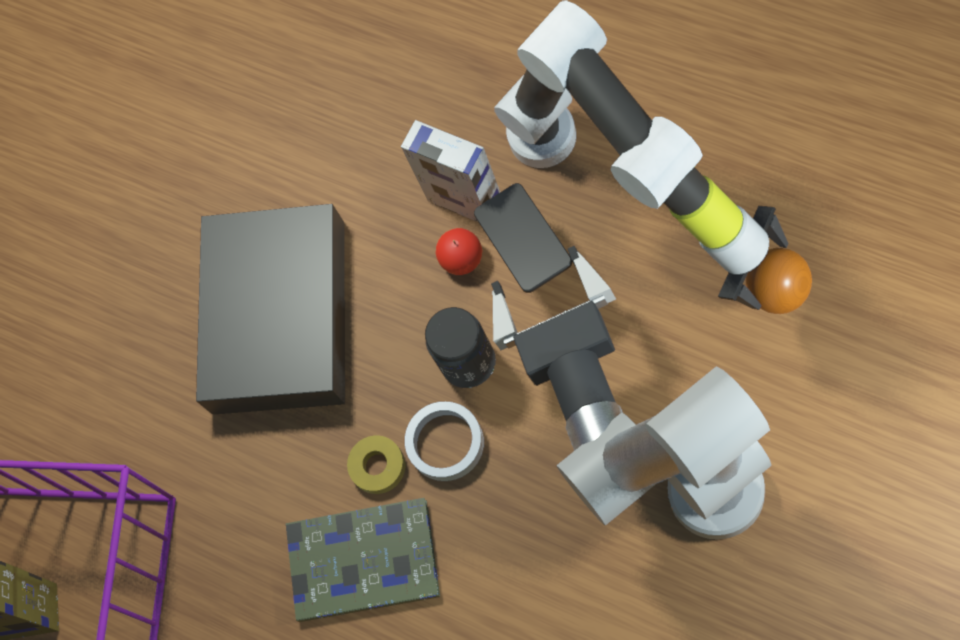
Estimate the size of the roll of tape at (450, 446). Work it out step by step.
True size ≈ 10.1 cm
Opposite edges: (417, 413), (472, 468)
Size in pixels = √((472 − 417)² + (468 − 413)²) = 78 px
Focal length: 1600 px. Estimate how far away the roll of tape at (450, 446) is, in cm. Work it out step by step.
Depth = focal length × true size ÷ size in pixels = 1600 × 10.1 ÷ 78 = 207.2 cm
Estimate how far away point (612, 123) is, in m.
1.75
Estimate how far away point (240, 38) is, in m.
2.28
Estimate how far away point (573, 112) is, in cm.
216.1
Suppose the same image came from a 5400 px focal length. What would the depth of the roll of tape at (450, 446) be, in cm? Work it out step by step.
Depth = focal length × true size ÷ size in pixels = 5400 × 10.1 ÷ 78 = 699.2 cm
